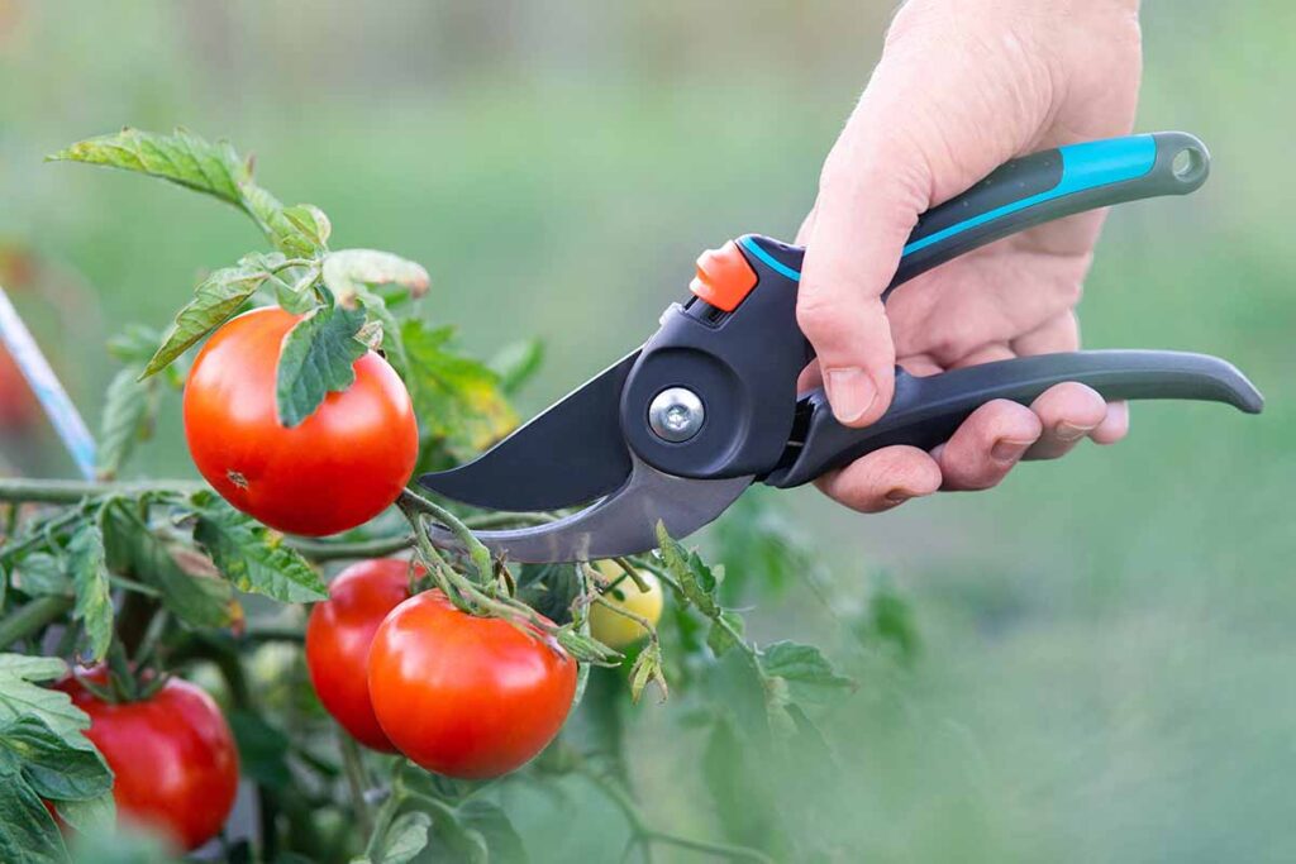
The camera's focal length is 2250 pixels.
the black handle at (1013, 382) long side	130mm
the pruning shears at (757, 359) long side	221mm
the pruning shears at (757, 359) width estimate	65mm
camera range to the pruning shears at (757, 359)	592mm
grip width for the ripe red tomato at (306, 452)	54mm
